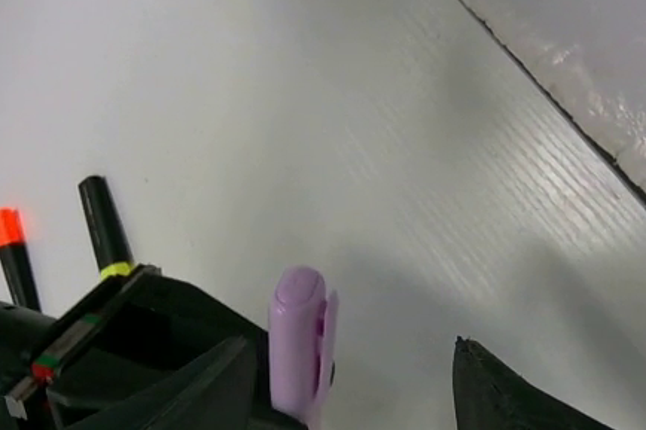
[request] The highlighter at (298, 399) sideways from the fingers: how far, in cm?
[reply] left: 1.7 cm
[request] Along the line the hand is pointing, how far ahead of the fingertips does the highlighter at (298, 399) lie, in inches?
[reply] 0.3 in
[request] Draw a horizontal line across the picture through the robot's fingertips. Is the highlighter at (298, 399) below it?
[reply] yes
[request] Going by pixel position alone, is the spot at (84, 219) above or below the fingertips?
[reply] above
